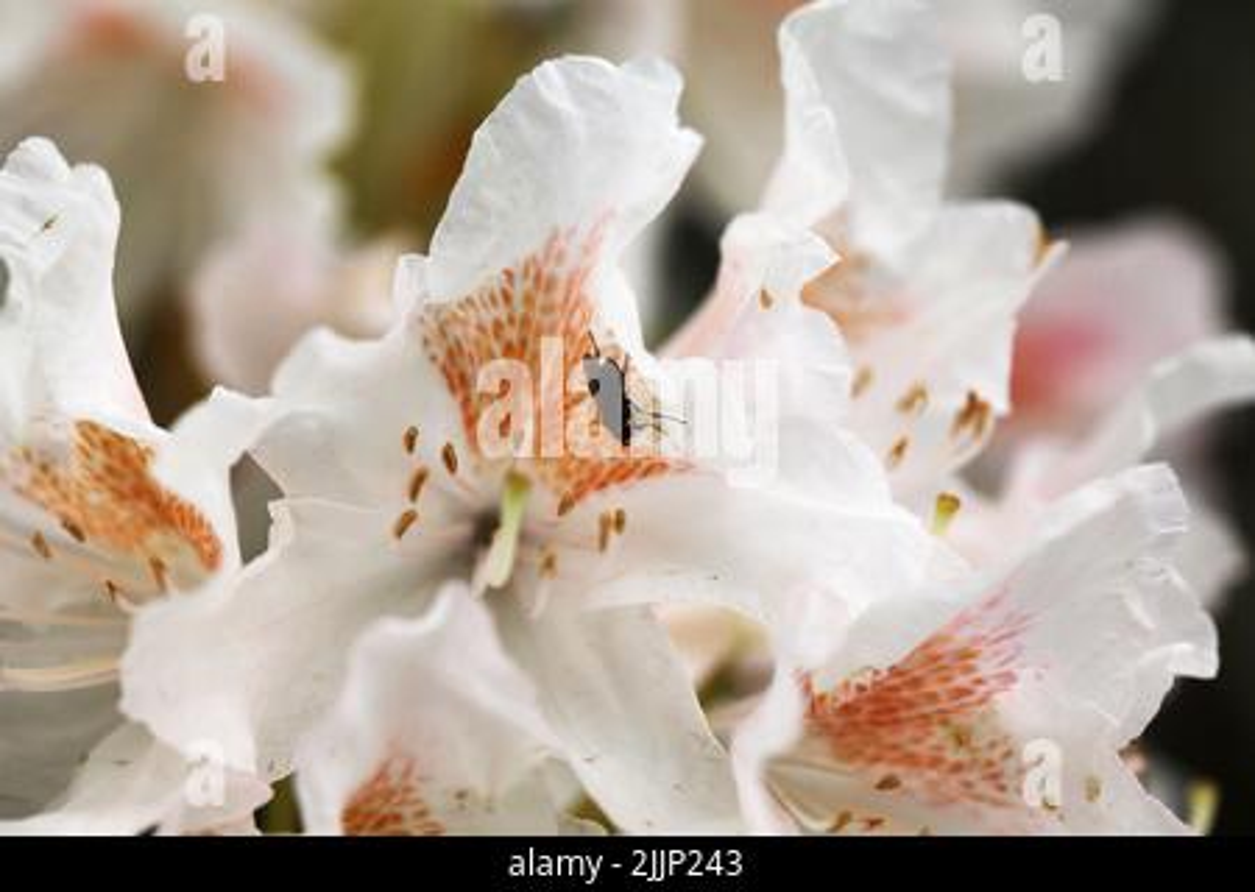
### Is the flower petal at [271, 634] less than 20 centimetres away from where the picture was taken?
No.

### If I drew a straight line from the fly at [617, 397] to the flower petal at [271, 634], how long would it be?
3.3 centimetres.

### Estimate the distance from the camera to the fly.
31.4 centimetres.

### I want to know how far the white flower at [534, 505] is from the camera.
32.4 centimetres.

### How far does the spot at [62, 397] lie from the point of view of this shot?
31.0 centimetres.

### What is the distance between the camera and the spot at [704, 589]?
31.5 centimetres.

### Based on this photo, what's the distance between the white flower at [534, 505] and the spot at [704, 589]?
1.8 centimetres.

